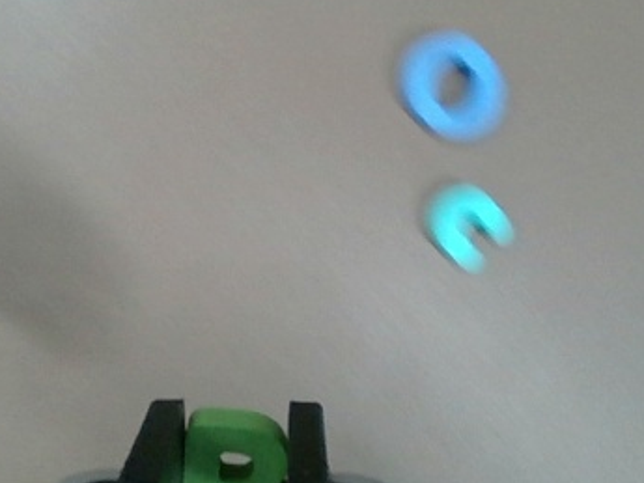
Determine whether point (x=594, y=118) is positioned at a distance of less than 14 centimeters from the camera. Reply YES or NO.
NO

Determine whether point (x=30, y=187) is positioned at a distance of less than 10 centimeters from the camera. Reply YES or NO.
NO

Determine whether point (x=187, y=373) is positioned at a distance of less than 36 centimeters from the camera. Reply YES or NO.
YES

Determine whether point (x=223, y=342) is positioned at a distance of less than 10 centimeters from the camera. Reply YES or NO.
NO

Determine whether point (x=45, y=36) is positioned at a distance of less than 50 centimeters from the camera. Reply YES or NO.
YES

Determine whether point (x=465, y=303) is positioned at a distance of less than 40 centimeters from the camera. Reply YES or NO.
YES

